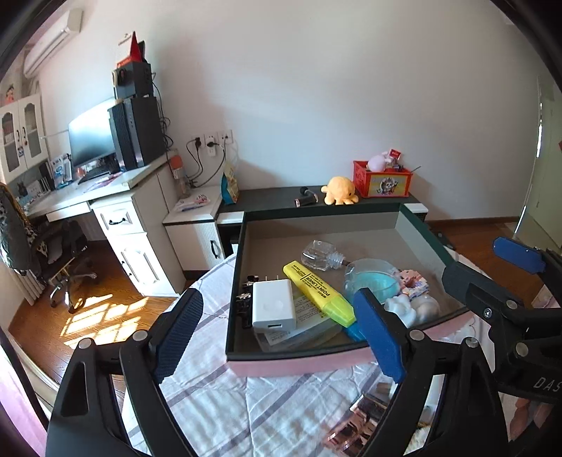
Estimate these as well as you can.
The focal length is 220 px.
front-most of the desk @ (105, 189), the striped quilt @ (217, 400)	striped quilt
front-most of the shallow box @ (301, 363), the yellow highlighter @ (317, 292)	shallow box
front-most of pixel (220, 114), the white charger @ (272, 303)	white charger @ (272, 303)
